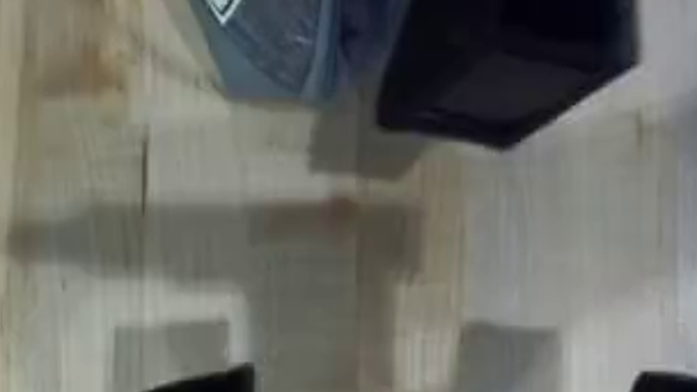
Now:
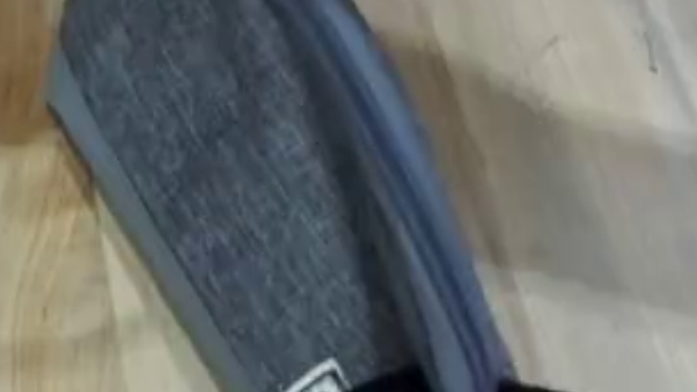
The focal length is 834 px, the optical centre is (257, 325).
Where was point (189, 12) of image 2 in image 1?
out of view
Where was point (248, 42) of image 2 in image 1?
out of view
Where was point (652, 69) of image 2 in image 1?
out of view
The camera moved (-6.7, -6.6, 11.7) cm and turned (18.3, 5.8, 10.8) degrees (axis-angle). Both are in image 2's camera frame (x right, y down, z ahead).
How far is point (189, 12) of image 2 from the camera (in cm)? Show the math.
In image 1: out of view, so can't triangulate
Depth by eye ≈ 22.4 cm
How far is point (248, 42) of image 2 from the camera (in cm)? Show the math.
In image 1: out of view, so can't triangulate
Depth by eye ≈ 21.9 cm
